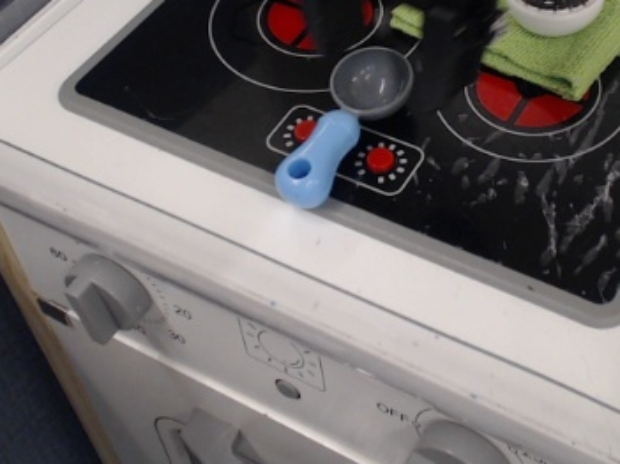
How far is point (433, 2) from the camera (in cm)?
40.0
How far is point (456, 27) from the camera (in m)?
0.387
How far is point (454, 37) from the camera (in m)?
0.390
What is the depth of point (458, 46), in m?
0.393
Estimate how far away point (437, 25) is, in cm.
39.1
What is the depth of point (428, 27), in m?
0.394
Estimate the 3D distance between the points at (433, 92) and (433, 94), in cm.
0.1
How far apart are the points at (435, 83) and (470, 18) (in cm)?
3.4
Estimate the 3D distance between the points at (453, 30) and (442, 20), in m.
0.005
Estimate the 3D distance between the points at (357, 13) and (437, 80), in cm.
6.1
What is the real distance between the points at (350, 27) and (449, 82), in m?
0.065
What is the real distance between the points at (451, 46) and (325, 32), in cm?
6.9
